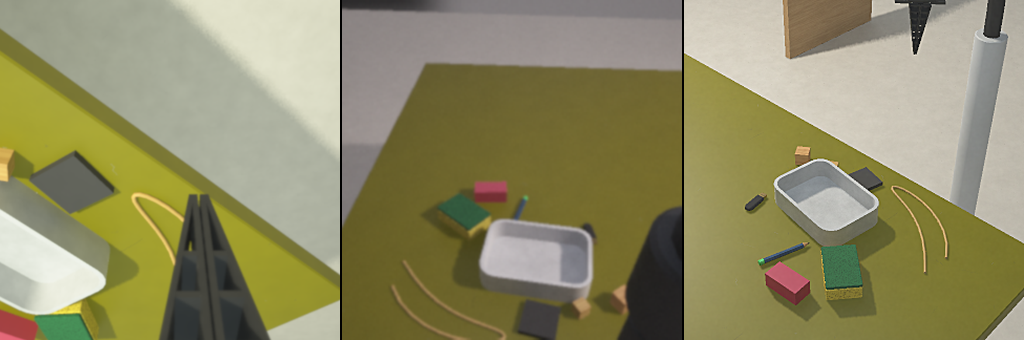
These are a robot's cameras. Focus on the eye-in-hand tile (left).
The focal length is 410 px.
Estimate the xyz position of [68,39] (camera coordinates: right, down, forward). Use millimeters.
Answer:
(-276, -356, 1112)

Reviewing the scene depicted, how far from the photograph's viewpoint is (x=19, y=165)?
383mm

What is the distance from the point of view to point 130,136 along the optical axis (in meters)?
0.371

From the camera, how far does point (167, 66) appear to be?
1.166 metres

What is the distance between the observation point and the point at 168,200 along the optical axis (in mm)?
414

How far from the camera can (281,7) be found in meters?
1.050

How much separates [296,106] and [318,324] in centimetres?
142.3

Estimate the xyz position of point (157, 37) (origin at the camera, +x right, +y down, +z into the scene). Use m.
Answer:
(-0.035, -0.358, 1.107)

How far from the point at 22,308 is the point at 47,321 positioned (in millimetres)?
53

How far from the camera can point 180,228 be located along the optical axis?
44.4 cm

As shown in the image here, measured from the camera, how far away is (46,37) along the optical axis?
1.109 metres

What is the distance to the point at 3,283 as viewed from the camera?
1.555ft

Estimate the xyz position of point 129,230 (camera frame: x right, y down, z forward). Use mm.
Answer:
(-44, 65, 446)

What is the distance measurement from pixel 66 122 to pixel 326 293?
394 mm

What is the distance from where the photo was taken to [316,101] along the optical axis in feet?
4.068
